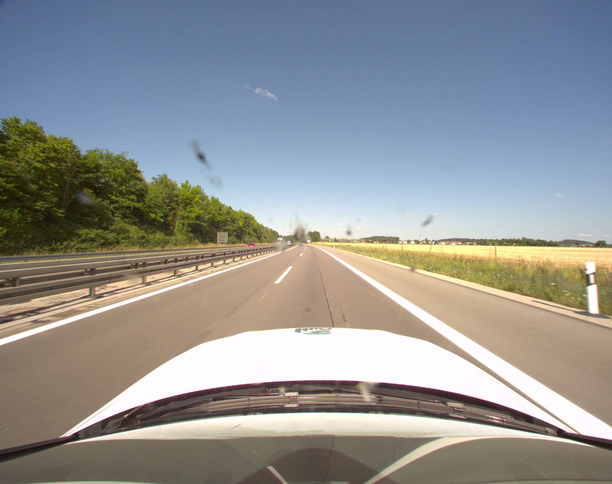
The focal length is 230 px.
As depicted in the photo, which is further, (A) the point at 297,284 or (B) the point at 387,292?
(A) the point at 297,284

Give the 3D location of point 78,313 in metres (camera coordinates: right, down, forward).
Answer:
(-5.23, 1.62, 5.16)

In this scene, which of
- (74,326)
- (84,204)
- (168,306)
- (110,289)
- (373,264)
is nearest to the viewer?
(74,326)

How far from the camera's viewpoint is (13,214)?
18.5 meters

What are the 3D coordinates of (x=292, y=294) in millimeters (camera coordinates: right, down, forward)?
(-512, 1527, 6554)

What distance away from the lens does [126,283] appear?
8588 mm

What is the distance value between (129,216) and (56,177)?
35.0 ft

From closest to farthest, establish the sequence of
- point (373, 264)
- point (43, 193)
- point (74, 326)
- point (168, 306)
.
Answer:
point (74, 326)
point (168, 306)
point (373, 264)
point (43, 193)

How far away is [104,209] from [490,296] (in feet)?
128

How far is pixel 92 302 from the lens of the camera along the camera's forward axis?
610 centimetres

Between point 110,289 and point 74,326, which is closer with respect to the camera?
point 74,326

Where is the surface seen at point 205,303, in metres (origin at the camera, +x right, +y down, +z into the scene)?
(-2.72, 1.59, 5.92)

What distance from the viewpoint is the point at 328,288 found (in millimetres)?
7489

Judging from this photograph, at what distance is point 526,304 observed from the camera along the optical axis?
5251mm

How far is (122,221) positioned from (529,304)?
43158 mm

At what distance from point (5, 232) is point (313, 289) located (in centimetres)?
2650

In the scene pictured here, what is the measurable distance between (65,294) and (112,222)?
29.6 metres

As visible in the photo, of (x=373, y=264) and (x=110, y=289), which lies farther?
(x=373, y=264)

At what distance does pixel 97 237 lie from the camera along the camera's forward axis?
26.3m

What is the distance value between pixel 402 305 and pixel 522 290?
14.8ft

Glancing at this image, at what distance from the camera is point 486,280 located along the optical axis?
870 centimetres

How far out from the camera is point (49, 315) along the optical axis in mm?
5013

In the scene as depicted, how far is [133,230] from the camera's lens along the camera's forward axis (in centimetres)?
3210
